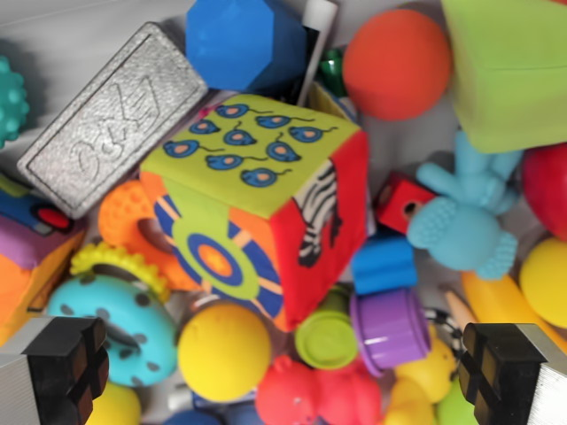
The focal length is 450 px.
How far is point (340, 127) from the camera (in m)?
0.207
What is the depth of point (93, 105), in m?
0.270
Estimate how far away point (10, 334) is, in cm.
28.2
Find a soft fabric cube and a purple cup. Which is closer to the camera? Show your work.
Soft fabric cube: at (257, 190), depth ~ 17.9 cm
Purple cup: at (388, 319), depth ~ 29.0 cm
Comparison: 17.9 < 29.0
Answer: soft fabric cube
